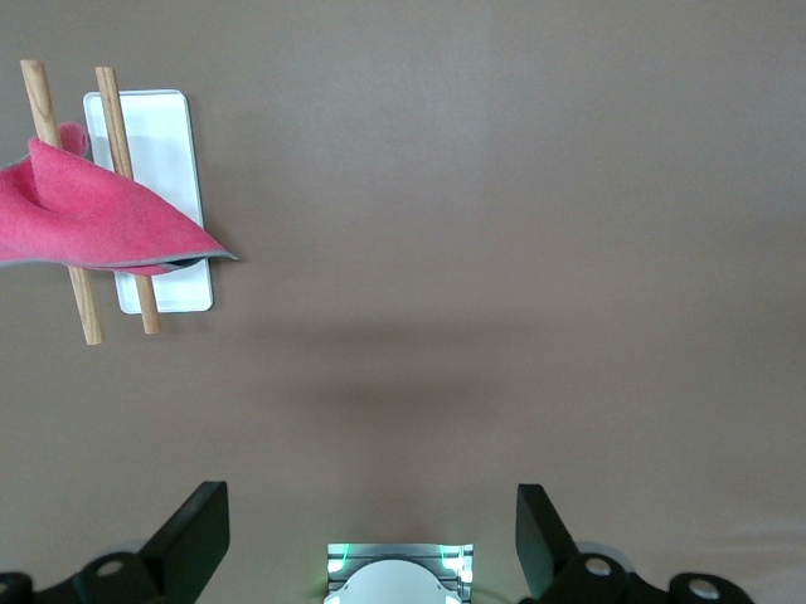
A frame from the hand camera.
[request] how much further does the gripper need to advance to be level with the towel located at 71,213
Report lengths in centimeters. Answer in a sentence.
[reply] The along-axis distance from the fingertips to the towel located at 71,213 works out to 24.6 cm.
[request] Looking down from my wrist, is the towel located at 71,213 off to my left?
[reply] Yes.
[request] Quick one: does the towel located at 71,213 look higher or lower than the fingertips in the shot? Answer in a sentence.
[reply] The towel located at 71,213 is higher in the shot.
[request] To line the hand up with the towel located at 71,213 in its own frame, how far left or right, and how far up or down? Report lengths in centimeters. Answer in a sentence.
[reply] The sideways and vertical offset from the gripper's axis to the towel located at 71,213 is 26.7 cm to the left and 11.9 cm up.
